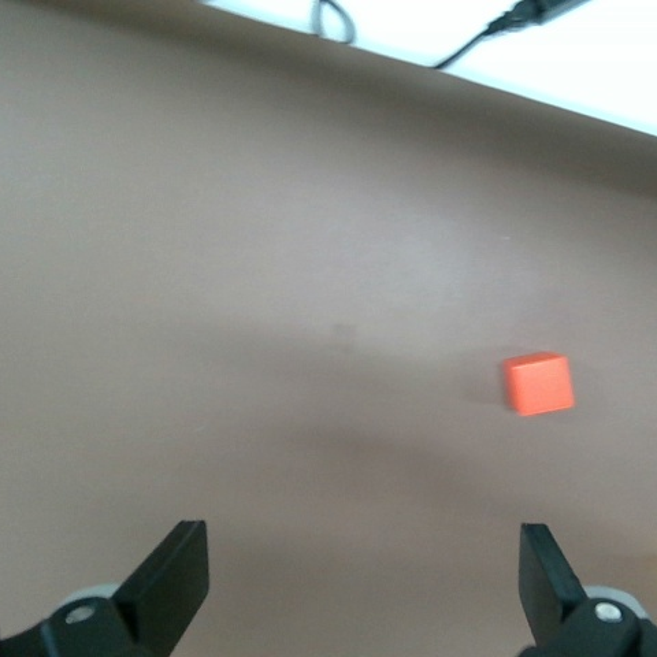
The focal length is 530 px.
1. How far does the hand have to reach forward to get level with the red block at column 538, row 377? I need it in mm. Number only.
336
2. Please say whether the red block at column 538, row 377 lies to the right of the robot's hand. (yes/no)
yes
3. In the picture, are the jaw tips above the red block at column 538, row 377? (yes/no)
no
